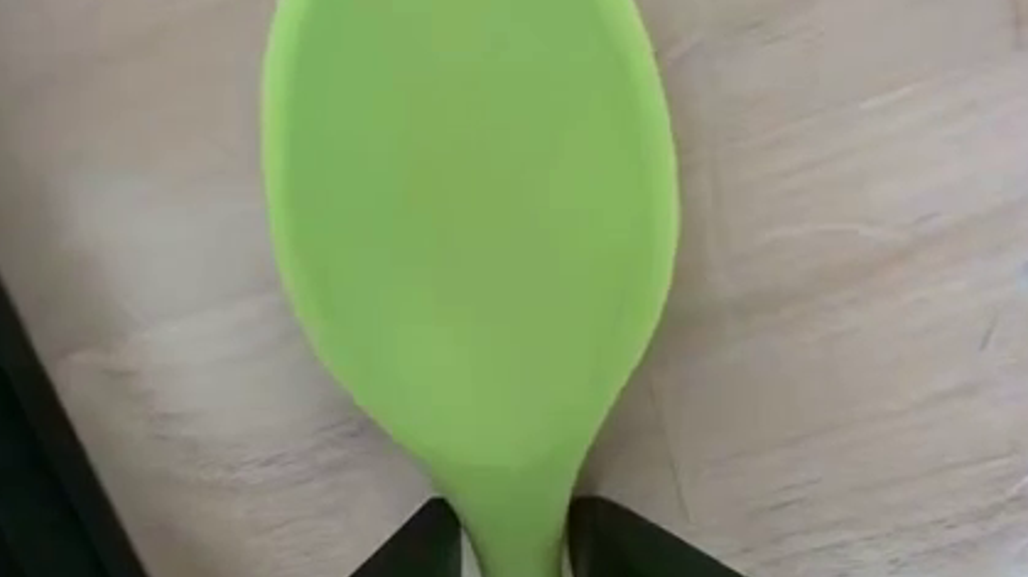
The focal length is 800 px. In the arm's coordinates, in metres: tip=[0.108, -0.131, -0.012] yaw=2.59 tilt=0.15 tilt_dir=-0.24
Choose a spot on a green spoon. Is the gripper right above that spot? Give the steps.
Green spoon: at (472, 254)
Going straight down, the gripper lands at: (512, 523)
Error right in the image: about -0.006 m
Error up in the image: about 0.038 m
Image right, in the arm's axes = (cos(yaw), sin(yaw)) = (cos(2.59), sin(2.59)) = (-0.852, 0.524)
Image up, in the arm's axes = (-sin(yaw), cos(yaw)) = (-0.524, -0.852)
Move = error right * image right + error up * image up = -0.006 * (-0.852, 0.524) + 0.038 * (-0.524, -0.852) = (-0.015, -0.036) m
Goal = tip + move = (0.108, -0.131) + (-0.015, -0.036) = (0.093, -0.167) m
Length of the move = sqrt((-0.015)^2 + (-0.036)^2) = 0.039 m
Lined up (within 0.02 m)? 0.039 >= 0.02, so no
